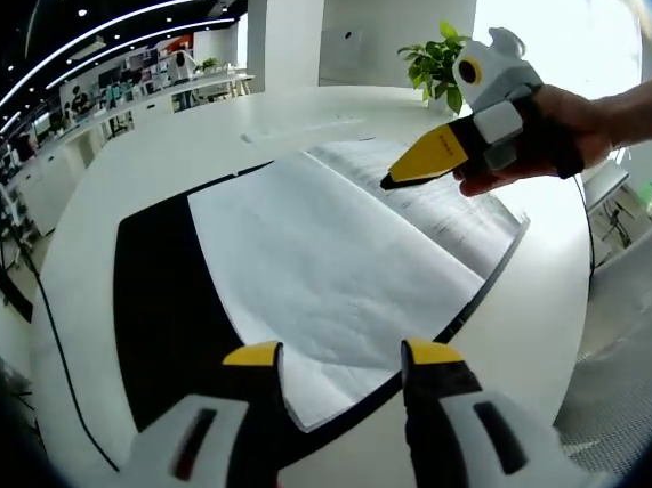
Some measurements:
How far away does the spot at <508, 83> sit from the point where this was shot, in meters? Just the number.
0.117
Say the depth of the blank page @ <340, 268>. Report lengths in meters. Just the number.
0.194
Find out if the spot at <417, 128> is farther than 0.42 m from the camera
Yes
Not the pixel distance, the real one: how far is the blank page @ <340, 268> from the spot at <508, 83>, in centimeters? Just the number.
21.2
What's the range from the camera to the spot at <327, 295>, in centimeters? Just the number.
17.7
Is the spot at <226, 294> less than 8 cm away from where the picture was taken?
No
